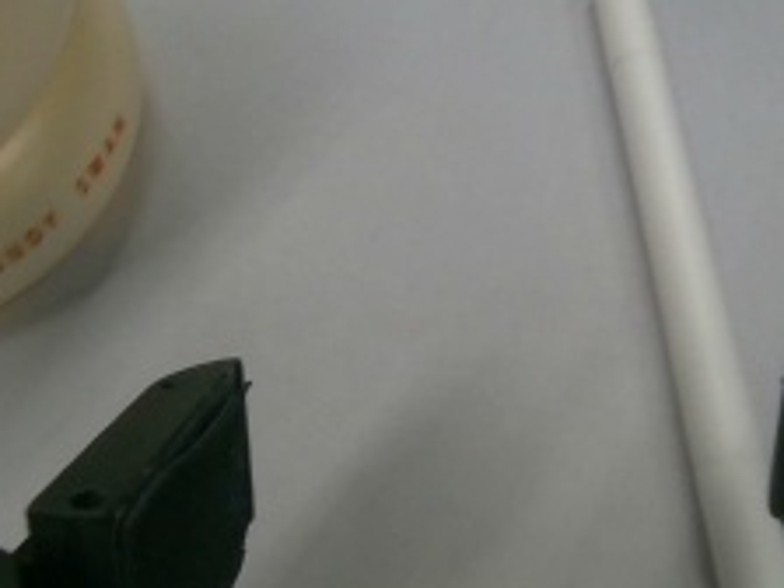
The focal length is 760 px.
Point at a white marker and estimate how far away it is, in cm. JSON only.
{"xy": [729, 474], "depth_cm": 14.7}
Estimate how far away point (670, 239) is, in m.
0.162
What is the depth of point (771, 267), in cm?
16.3
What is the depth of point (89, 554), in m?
0.065
